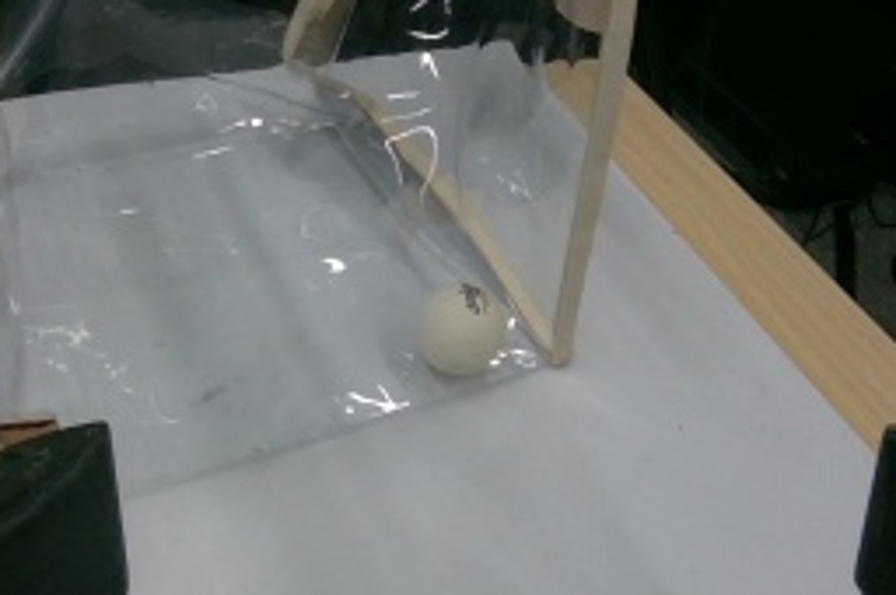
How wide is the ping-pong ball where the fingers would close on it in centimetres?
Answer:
About 3.6 cm across.
